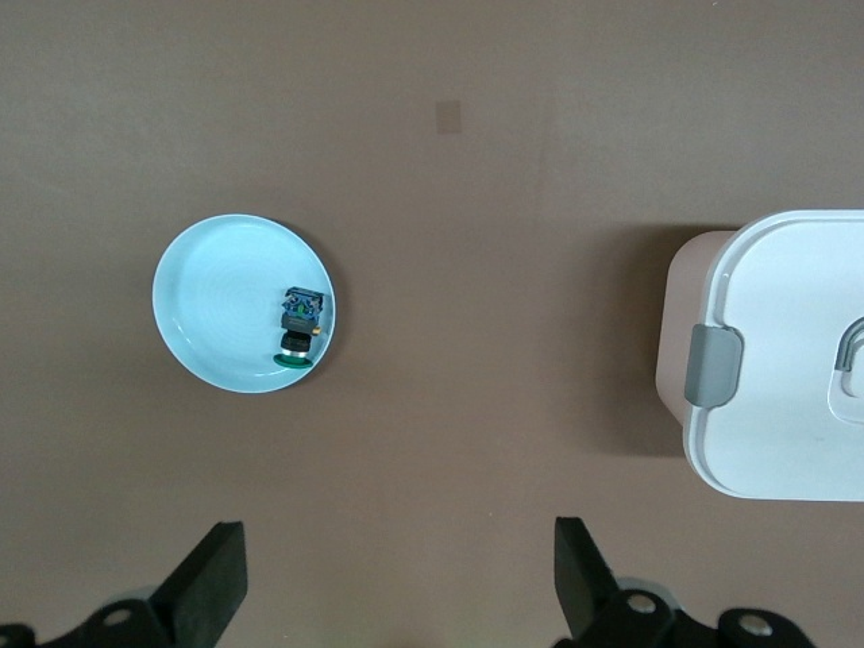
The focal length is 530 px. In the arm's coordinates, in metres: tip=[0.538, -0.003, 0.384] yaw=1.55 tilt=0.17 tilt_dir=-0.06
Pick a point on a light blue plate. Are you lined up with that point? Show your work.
Light blue plate: at (226, 273)
Where the gripper would land: (428, 292)
Gap right in the image: about -0.208 m
Gap up in the image: about 0.026 m
Image right, in the arm's axes = (cos(yaw), sin(yaw)) = (cos(1.55), sin(1.55)) = (0.021, 1.000)
Image up, in the arm's axes = (-sin(yaw), cos(yaw)) = (-1.000, 0.021)
Move = gap right * image right + gap up * image up = -0.208 * (0.021, 1.000) + 0.026 * (-1.000, 0.021) = (-0.030, -0.207) m
Target = tip + move = (0.538, -0.003) + (-0.030, -0.207) = (0.508, -0.210) m
Length of the move = sqrt((-0.030)^2 + (-0.207)^2) = 0.209 m
Lined up (within 0.02 m)? 0.209 >= 0.02, so no
